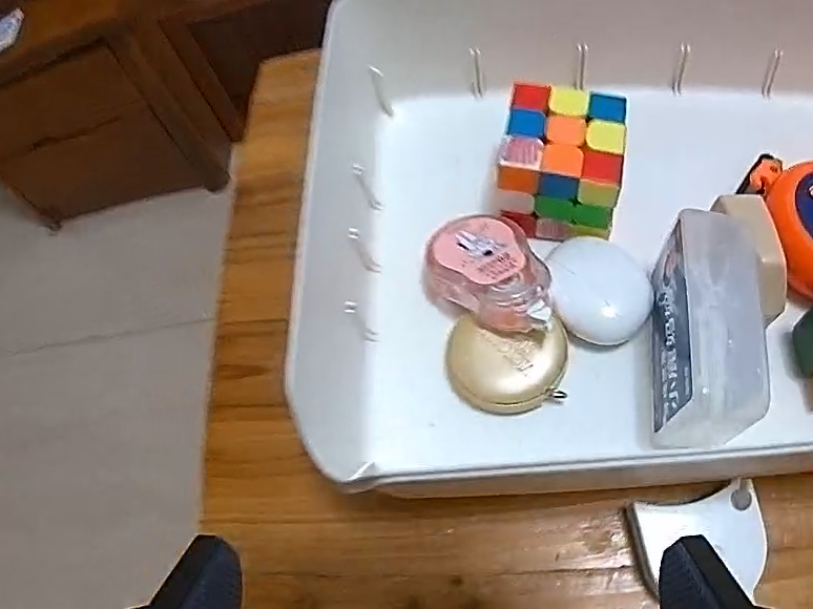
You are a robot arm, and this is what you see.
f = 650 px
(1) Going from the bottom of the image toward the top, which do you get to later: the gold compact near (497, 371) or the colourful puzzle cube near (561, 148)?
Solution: The colourful puzzle cube
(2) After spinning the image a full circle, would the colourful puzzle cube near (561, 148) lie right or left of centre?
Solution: Right
